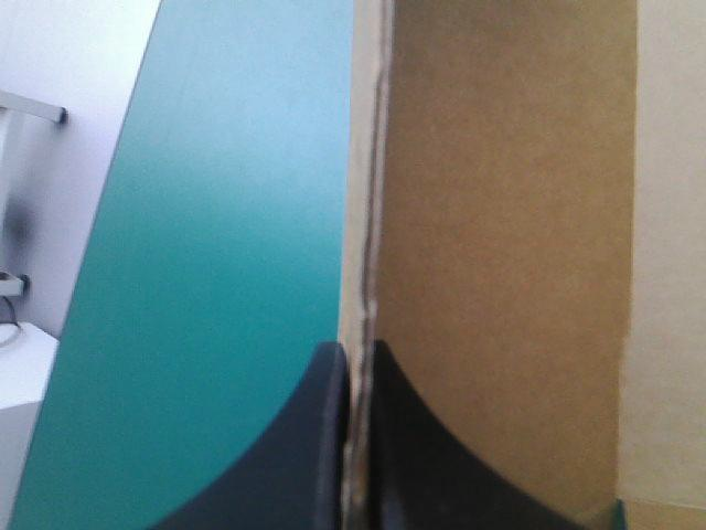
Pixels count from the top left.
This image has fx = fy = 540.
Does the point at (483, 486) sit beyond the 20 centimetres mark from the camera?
No.

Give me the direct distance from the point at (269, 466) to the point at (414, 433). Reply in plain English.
Somewhere around 2.2 centimetres.

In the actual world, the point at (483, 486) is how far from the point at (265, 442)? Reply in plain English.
Somewhere around 3.1 centimetres.

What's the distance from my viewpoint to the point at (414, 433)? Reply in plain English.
Depth: 8.0 centimetres.

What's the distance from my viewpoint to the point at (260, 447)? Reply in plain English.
7.8 centimetres or so.

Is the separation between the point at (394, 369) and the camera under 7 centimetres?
No.

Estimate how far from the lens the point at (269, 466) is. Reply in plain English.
That's 7.2 centimetres.

